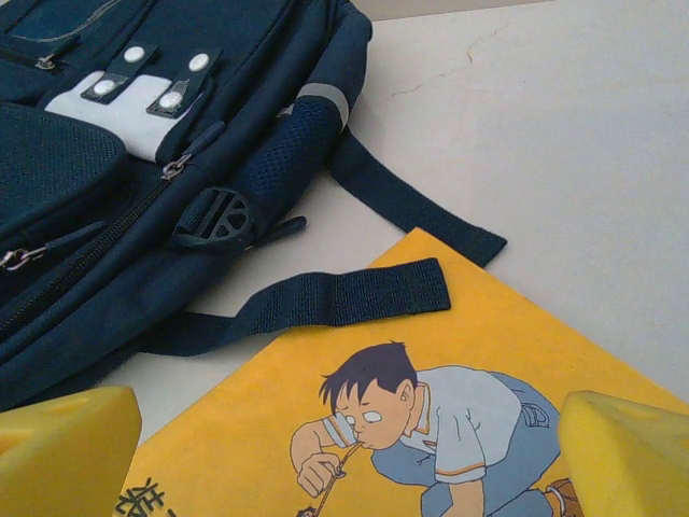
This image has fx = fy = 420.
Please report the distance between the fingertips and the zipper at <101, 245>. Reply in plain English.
Distance from the claw tips to the zipper at <101, 245> is estimated at 15.2 centimeters.
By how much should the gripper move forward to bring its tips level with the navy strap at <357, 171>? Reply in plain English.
Ignoring sideways offset, the navy strap at <357, 171> is ahead of the fingertips along the tool axis by 16.7 centimeters.
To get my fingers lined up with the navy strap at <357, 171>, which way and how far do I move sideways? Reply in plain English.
The lateral offset of the navy strap at <357, 171> from the gripper fingertips is 0.6 centimeters to the right.
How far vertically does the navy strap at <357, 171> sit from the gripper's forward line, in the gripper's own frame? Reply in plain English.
In the tool frame, the navy strap at <357, 171>'s up/down displacement from the approach line is 0.9 centimeters up.
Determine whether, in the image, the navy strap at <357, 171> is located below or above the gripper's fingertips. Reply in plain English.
In the image, the navy strap at <357, 171> is above the gripper's fingertips.
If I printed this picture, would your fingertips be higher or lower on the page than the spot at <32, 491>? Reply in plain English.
In the picture, the fingertips appear higher than the spot at <32, 491>.
